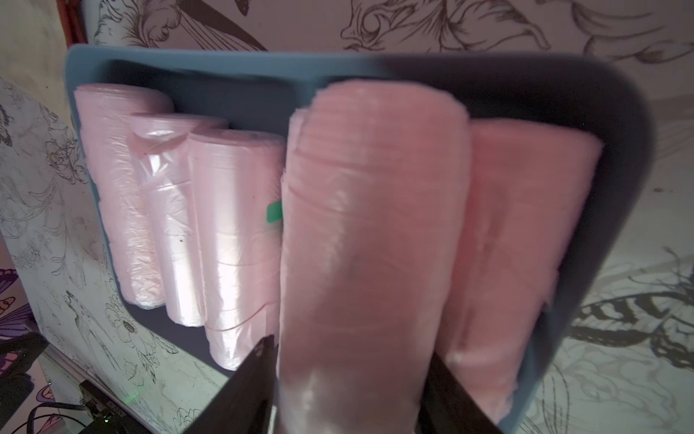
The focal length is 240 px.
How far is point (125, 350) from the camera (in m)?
0.336
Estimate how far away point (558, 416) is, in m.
0.128
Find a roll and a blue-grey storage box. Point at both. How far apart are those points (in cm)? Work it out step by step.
Roll: at (107, 103), depth: about 13.3 cm
Blue-grey storage box: at (249, 88), depth: about 14.4 cm
Offset across the image: about 7.5 cm
Depth offset = 14.4 - 13.3 = 1.1 cm
Distance = sqrt(offset across the image^2 + depth offset^2) = sqrt(7.5^2 + 1.1^2) = 7.6 cm
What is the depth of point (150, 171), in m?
0.127
